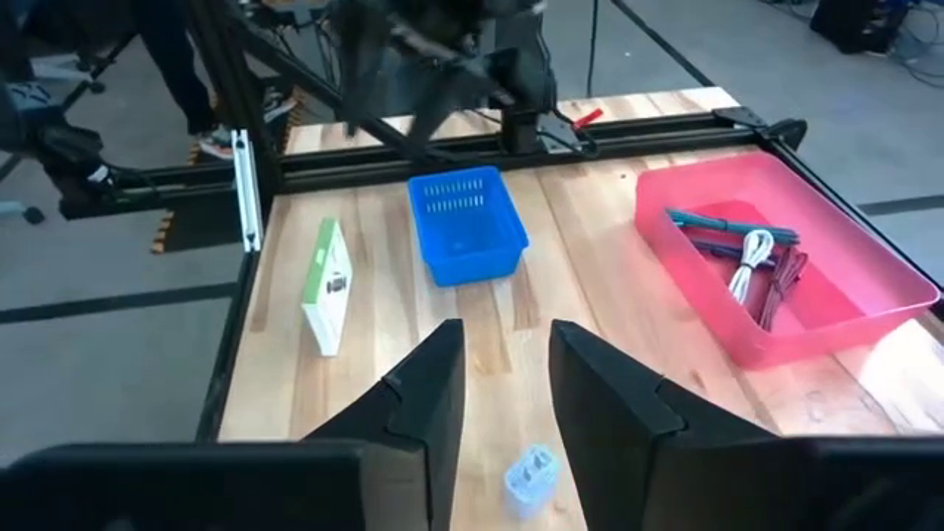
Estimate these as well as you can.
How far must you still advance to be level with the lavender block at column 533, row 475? 7.2 in
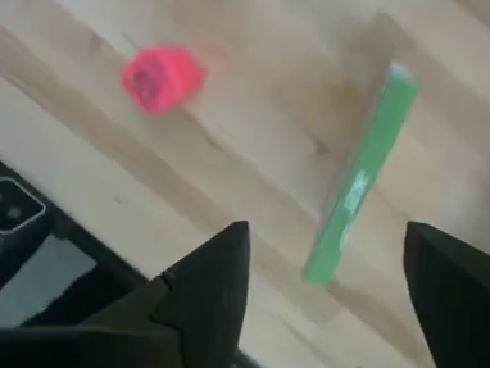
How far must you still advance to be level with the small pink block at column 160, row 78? 6.3 in
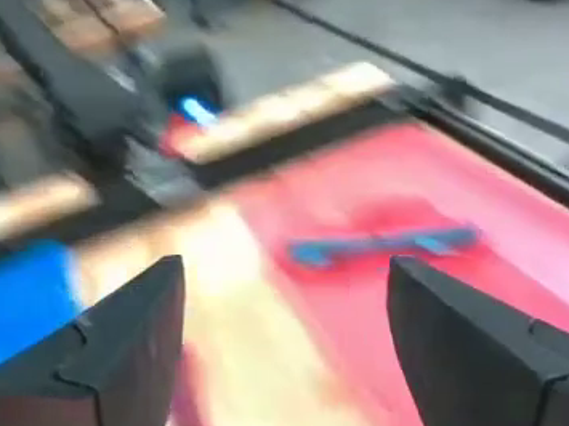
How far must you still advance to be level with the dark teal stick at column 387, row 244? 12.4 in
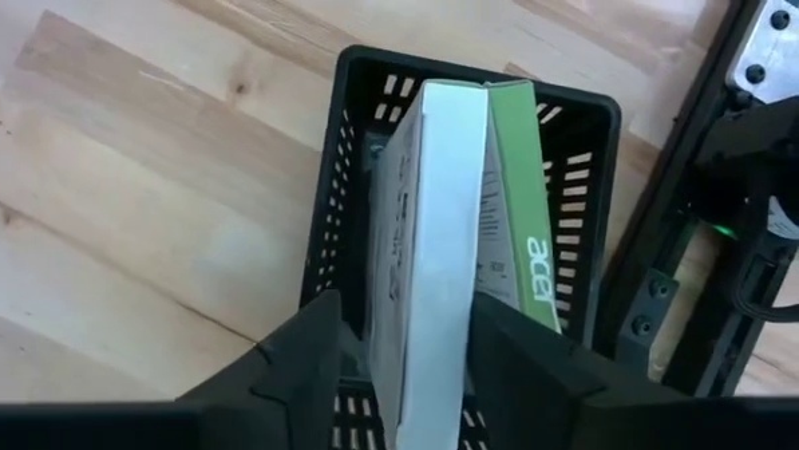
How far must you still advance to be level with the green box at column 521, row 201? 1.2 in
